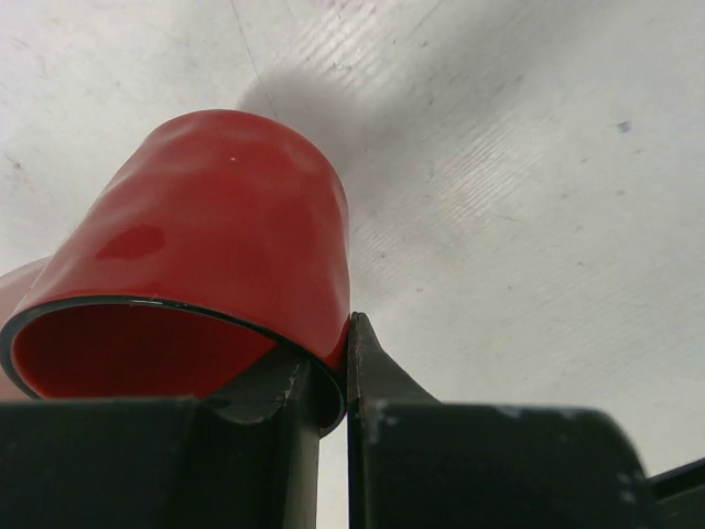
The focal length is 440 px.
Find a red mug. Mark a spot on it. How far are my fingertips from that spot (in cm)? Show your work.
Where the fingertips would meet: pixel (335, 319), depth ~ 14.9 cm
Red mug: pixel (206, 259), depth ~ 9.9 cm
Forward = object depth - fingertip depth = 9.9 - 14.9 = -5.0 cm
Right of the fingertips ~ -2.8 cm
Down from the fingertips ~ -1.9 cm
Total distance = sqrt(forward**2 + right**2 + down**2) = sqrt((-5.0)**2 + (-2.8)**2 + (-1.9)**2) = 6.0 cm
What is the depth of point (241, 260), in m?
0.103
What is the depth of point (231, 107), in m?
0.209
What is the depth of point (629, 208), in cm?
20.9
